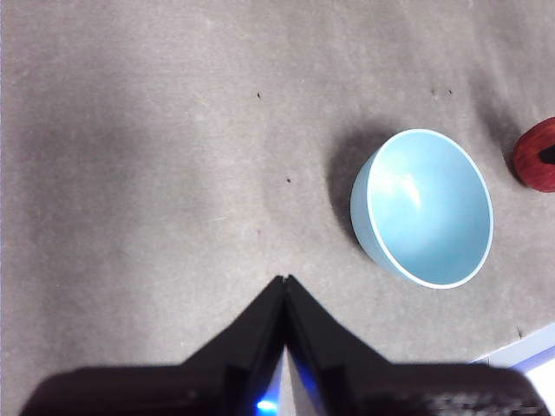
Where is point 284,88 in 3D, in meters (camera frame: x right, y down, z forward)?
(0.000, -0.100, 0.328)

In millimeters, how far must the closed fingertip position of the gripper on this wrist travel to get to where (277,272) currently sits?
163

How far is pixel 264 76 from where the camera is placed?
12.75 inches

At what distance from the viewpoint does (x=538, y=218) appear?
42.7cm

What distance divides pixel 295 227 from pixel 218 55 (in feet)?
0.48

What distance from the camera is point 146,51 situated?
28.8 centimetres

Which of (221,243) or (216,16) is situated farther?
(216,16)

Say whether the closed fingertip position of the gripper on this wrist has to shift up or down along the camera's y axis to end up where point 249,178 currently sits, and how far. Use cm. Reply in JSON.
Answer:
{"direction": "up", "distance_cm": 5.0}

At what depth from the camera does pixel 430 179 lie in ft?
1.12

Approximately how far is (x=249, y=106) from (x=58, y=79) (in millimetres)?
132

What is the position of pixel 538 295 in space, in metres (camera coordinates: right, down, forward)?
(0.260, 0.088, 0.403)

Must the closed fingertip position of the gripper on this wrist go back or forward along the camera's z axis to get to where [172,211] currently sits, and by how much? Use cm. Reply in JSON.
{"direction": "forward", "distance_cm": 13.9}

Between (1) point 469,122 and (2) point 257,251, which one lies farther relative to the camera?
(1) point 469,122

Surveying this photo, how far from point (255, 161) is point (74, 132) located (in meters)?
0.12

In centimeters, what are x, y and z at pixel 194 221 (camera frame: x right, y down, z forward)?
(-6.3, 0.9, 27.7)

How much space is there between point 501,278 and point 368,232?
0.20 m

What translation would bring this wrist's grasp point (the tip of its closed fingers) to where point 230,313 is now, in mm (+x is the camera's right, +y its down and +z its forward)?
(-37, 46, 141)

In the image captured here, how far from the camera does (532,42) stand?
48.8 cm

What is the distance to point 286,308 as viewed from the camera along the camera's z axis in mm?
109

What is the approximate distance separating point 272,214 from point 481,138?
256 mm

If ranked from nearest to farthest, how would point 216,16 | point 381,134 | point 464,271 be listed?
point 464,271 → point 216,16 → point 381,134

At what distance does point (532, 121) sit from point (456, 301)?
0.804 ft

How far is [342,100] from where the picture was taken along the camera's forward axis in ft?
1.15

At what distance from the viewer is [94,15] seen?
278mm

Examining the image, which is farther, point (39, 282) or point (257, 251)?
point (257, 251)

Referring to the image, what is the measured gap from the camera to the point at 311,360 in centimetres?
8.0

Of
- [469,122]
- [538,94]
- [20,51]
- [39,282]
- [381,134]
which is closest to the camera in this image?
[39,282]
